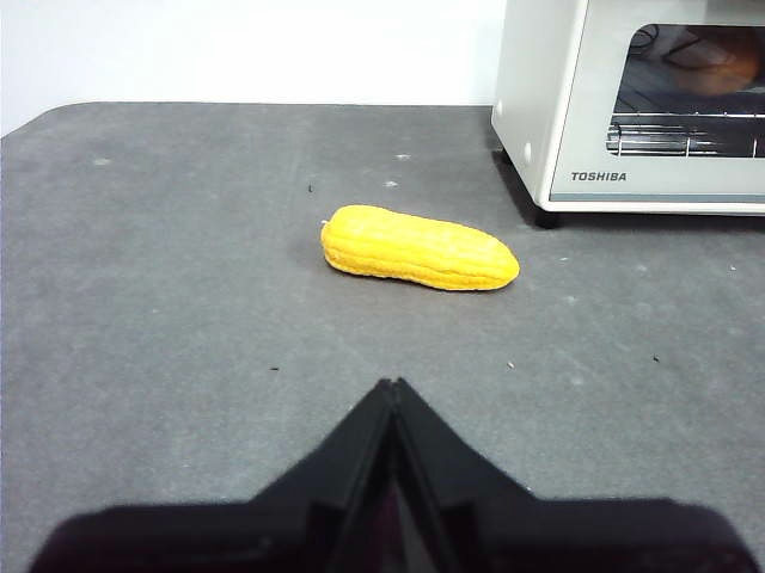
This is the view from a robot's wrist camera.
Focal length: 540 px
range to the potato at (726, 71) from gripper tips (centimeters) ... 37.0
